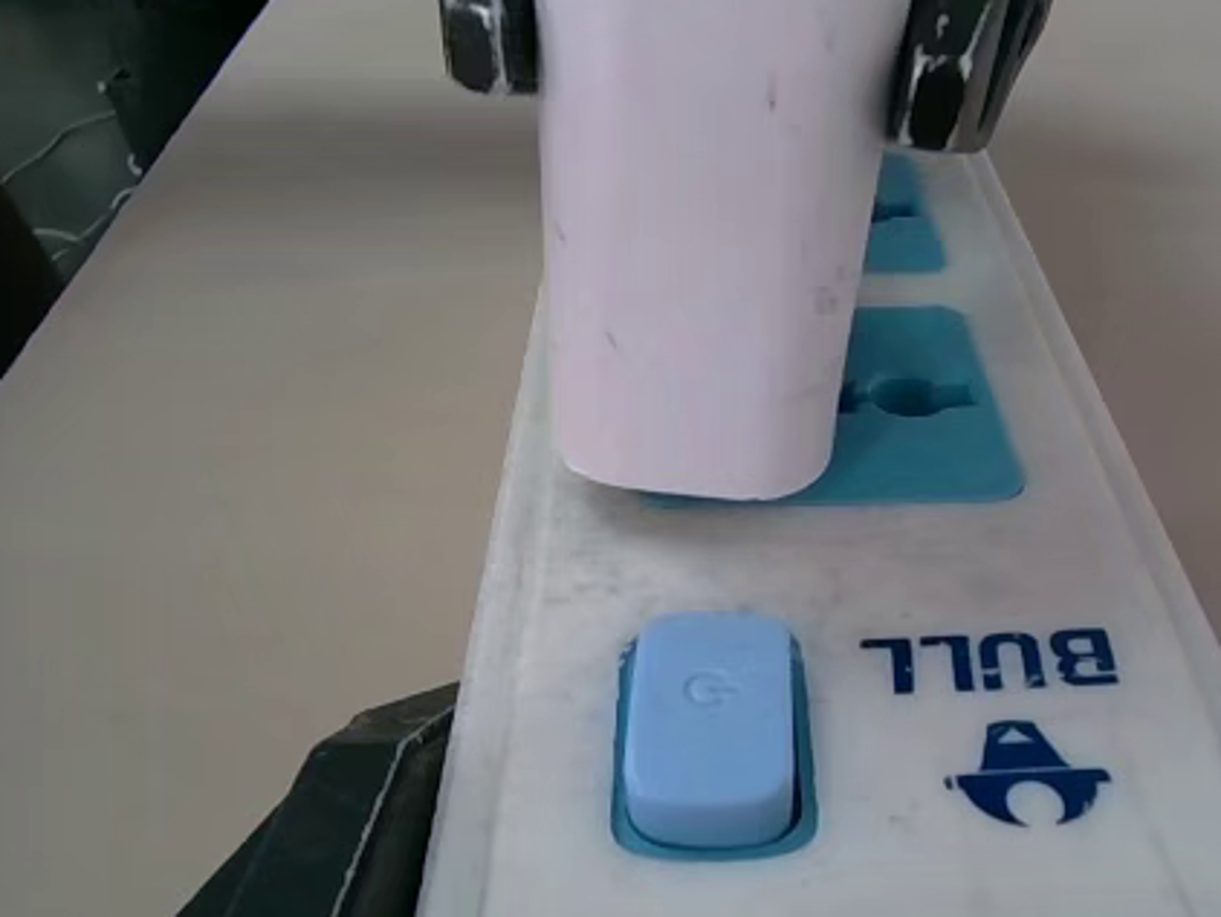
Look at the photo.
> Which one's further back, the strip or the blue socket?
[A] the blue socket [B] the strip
A
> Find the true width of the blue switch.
1.2 cm
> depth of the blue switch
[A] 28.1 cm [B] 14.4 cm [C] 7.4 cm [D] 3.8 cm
C
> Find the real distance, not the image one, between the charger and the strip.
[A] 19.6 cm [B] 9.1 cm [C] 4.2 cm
C
